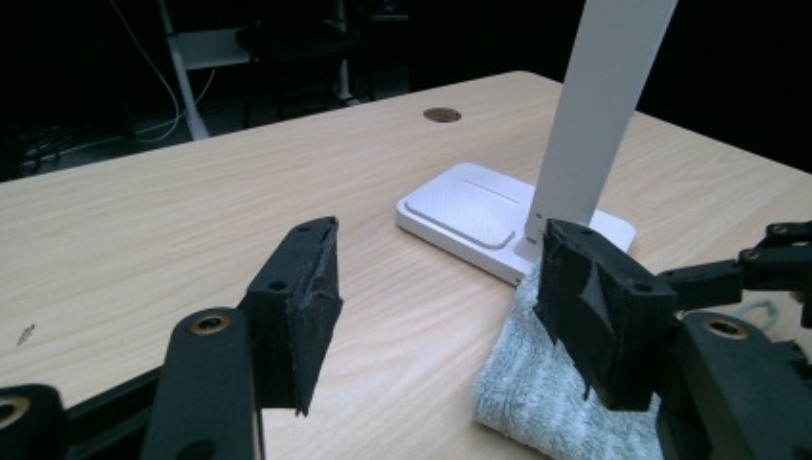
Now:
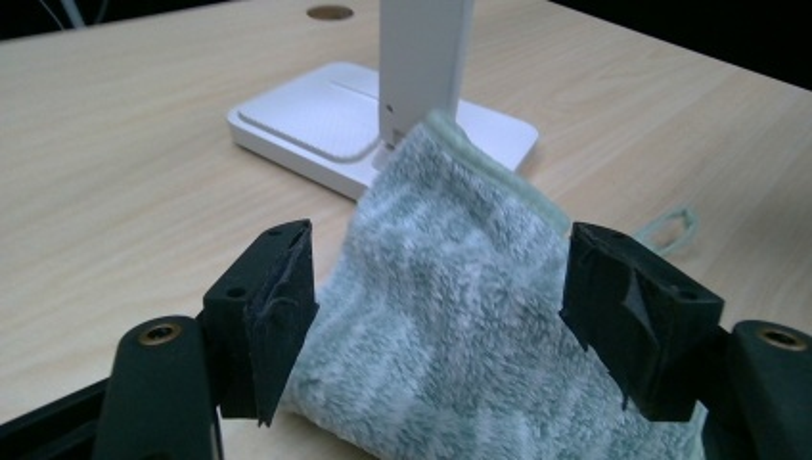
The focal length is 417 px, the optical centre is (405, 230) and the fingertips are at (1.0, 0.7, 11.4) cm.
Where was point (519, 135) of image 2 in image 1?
[621, 231]
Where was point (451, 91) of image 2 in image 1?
[595, 202]
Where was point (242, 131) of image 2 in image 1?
[408, 218]
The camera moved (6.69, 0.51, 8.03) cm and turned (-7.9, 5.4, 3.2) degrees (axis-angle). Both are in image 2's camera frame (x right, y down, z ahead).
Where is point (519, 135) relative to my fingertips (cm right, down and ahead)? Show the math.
Same point in image 1: (621, 231)
Lens distortion: small
Corrected for the turn = (621, 231) rotated by (7.9, -5.4, -3.2) degrees = (573, 164)
Disparity in x = 573 - 519 = 54 px
Pixels from centre = 573 - 405 = 168 px
Depth = (focal length × move right - pixels from centre × move ahead) / disparity = (417 × 6.69 - 168 × 8.03) / 54 = (2789.73 - 1349.04) / 54 = 1440.69 / 54 = 26.7 cm
Right of the camera = (x - centre x) × depth / focal length = (519 - 405) × 26.7 / 417 = 7.3 cm
Down from the camera = (y - centre y) × depth / focal length = (135 - 230) × 26.7 / 417 = -6.1 cm
From the fingertips = (right, down, depth) - fingertips = (7.3, -6.1, 26.7) - (1.0, 0.7, 11.4) = (6.3, -6.8, 15.3) cm
Would closing now pinch that exact spot? no
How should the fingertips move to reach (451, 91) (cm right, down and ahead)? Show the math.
Same point in image 1: (595, 202)
Lens distortion: small
Corrected for the turn = (595, 202) rotated by (7.9, -5.4, -3.2) degrees = (549, 136)
Disparity in x = 549 - 451 = 98 px
Pixels from centre = 549 - 405 = 144 px
Depth = (focal length × move right - pixels from centre × move ahead) / disparity = (417 × 6.69 - 144 × 8.03) / 98 = (2789.73 - 1156.32) / 98 = 1633.41 / 98 = 16.7 cm
Right of the camera = (x - centre x) × depth / focal length = (451 - 405) × 16.7 / 417 = 1.8 cm
Down from the camera = (y - centre y) × depth / focal length = (91 - 230) × 16.7 / 417 = -5.6 cm
From the fingertips = (right, down, depth) - fingertips = (1.8, -5.6, 16.7) - (1.0, 0.7, 11.4) = (0.8, -6.3, 5.3) cm
Would closing now pinch that exact spot? no
